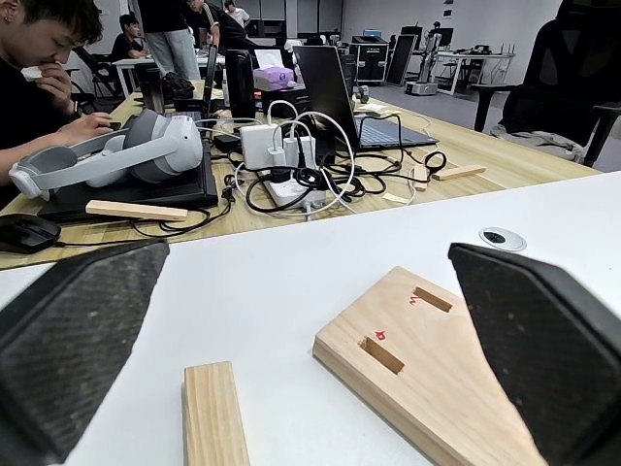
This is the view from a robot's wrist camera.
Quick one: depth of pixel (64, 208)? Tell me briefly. Somewhere near 44.2 centimeters.
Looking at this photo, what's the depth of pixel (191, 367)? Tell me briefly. It's 23.3 centimeters away.
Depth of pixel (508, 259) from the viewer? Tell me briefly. 6.7 centimeters from the camera.
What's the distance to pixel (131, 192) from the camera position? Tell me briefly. Roughly 48.5 centimeters.
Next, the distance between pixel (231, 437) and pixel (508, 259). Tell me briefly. ~20.1 centimeters
